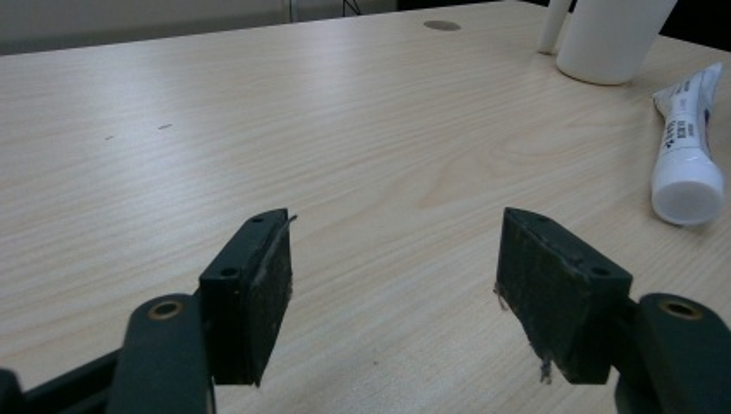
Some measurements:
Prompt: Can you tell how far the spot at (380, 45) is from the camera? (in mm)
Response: 423 mm

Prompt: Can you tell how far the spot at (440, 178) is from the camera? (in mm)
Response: 220 mm

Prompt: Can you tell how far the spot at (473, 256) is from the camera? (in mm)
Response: 172 mm

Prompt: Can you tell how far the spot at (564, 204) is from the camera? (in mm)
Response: 205 mm

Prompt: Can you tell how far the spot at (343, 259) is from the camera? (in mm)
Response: 168 mm

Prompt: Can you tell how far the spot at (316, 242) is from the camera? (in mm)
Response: 176 mm

